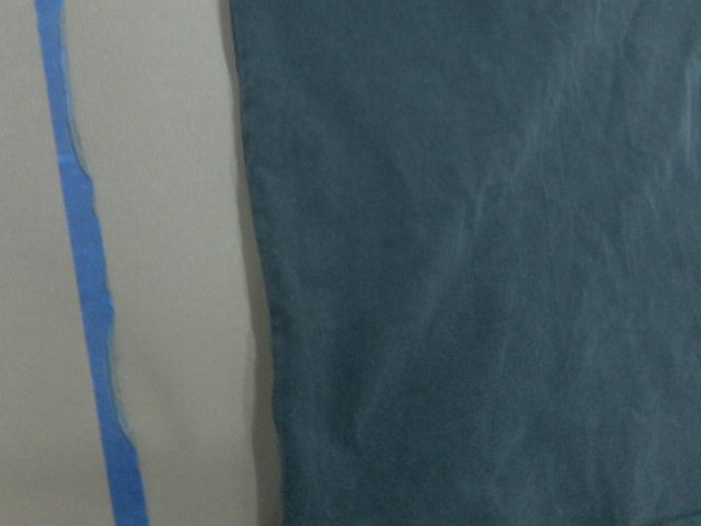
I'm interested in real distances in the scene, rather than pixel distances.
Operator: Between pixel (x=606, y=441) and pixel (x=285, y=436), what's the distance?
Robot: 14.0 centimetres
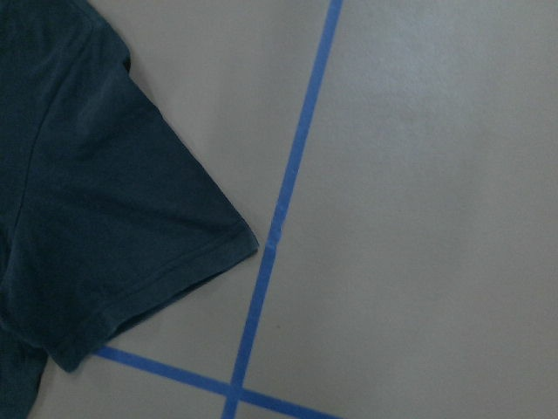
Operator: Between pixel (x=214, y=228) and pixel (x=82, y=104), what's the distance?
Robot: 15.7 centimetres
